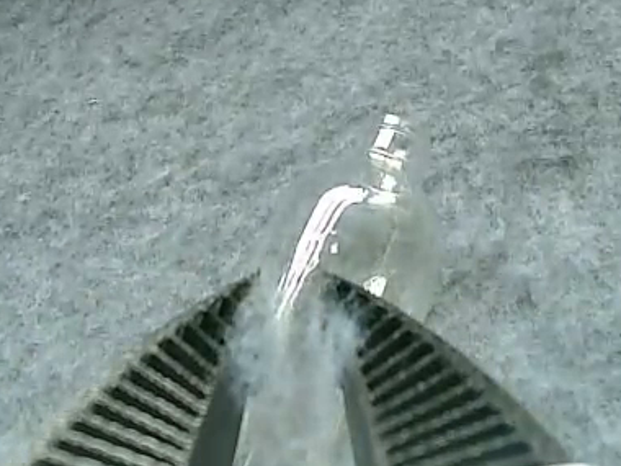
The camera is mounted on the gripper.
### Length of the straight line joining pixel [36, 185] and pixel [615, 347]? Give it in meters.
0.169 m

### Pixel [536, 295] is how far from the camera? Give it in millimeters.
It's 187 mm away.

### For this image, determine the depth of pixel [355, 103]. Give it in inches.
It's roughly 8.7 in from the lens.

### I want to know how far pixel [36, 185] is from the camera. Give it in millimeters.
Depth: 226 mm.

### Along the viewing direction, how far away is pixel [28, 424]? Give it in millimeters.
Approximately 192 mm.

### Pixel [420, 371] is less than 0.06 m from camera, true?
nope

